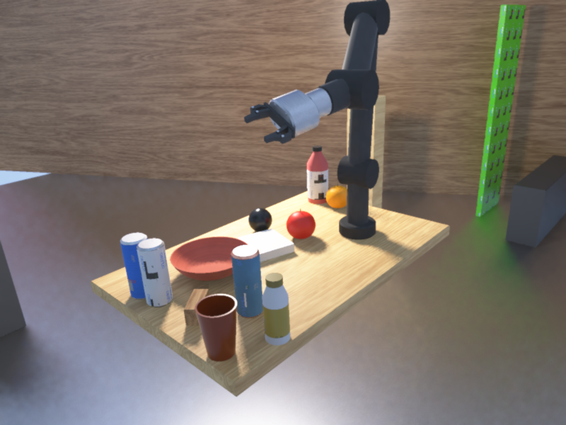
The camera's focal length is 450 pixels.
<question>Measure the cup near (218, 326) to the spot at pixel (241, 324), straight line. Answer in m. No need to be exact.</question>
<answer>0.13 metres</answer>
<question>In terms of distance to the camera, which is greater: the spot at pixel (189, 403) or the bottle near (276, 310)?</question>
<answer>the spot at pixel (189, 403)</answer>
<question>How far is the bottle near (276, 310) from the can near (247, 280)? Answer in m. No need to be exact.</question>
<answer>0.10 metres</answer>
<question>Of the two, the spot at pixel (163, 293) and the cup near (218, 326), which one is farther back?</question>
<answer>the spot at pixel (163, 293)</answer>
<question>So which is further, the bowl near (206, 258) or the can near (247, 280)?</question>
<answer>the bowl</answer>
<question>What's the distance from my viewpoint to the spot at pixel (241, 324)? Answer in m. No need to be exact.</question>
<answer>0.85 metres</answer>
